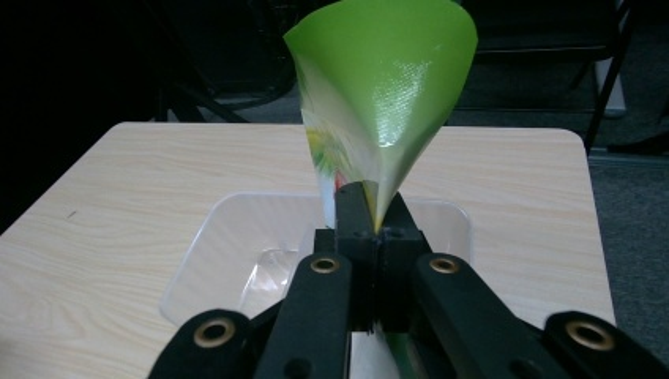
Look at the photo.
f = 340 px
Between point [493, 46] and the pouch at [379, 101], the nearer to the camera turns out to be the pouch at [379, 101].
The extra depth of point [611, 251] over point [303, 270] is 82 cm.
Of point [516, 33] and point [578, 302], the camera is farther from point [516, 33].
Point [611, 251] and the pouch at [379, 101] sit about 109 cm from each other.
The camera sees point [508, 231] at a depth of 34 cm.
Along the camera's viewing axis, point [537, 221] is 34 cm out.
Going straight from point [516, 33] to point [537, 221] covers 78 cm.
